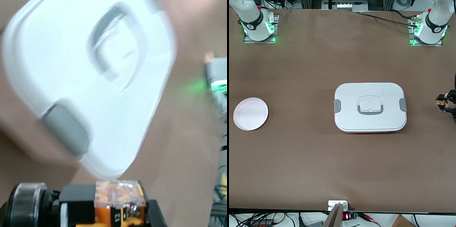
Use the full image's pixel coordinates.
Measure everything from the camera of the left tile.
camera range to the spot at pixel (122, 88):
39.2cm
camera range to the box @ (97, 65):
35.6cm
camera range to the spot at pixel (198, 97):
101.7cm
camera range to the spot at pixel (185, 185):
84.9cm
camera range to the spot at pixel (184, 35):
99.7cm
camera range to the spot at pixel (209, 100):
109.4cm
real distance the spot at pixel (185, 185) to the box @ (97, 65):
60.6cm
